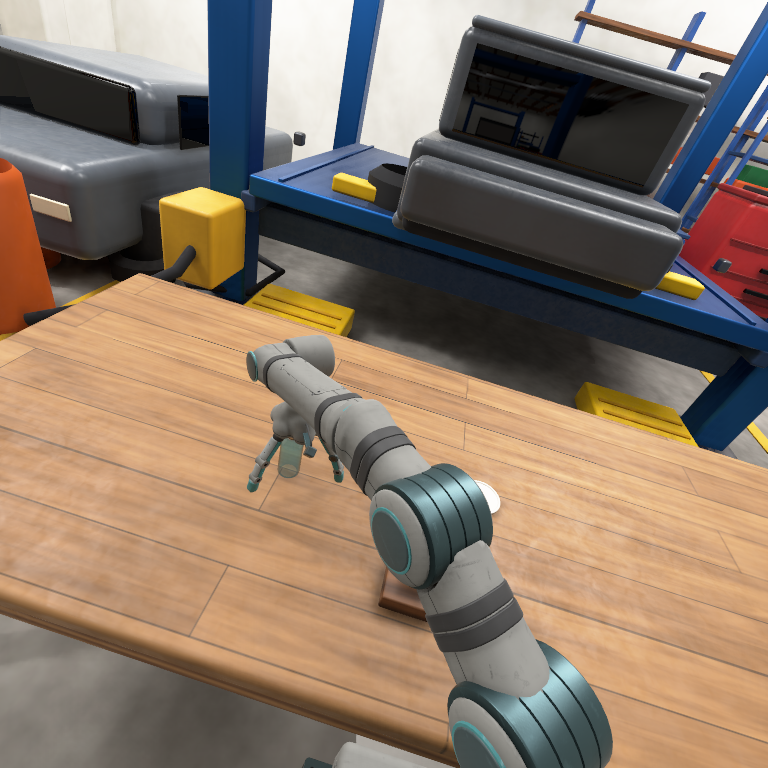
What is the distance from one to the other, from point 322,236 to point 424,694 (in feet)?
8.868

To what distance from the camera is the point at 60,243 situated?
2575mm

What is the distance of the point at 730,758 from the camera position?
0.723 meters

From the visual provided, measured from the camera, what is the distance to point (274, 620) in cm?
72.7

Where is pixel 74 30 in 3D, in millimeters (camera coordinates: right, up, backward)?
(-4340, 4957, -5810)

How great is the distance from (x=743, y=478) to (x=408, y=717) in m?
1.424

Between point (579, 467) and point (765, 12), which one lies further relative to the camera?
point (765, 12)

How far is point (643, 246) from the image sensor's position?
2.017 metres

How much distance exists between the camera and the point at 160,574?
0.743 metres

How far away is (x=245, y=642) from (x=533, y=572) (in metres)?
0.613

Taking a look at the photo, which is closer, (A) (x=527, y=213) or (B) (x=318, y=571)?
(B) (x=318, y=571)

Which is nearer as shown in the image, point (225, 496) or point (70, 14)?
point (225, 496)

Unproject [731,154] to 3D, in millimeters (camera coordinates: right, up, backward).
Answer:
(4066, 2685, -4847)

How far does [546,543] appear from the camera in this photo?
1.000 metres

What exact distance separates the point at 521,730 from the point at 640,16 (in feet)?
24.853

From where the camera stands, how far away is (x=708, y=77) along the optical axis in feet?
15.803

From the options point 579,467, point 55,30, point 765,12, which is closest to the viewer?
point 579,467

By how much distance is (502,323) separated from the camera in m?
4.027

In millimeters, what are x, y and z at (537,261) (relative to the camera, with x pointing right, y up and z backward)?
(822, 656, -2217)

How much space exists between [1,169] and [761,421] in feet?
18.843

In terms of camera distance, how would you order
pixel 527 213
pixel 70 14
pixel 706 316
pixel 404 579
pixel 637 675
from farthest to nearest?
1. pixel 70 14
2. pixel 706 316
3. pixel 527 213
4. pixel 637 675
5. pixel 404 579

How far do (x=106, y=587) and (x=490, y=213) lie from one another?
2074 mm

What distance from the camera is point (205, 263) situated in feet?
8.235
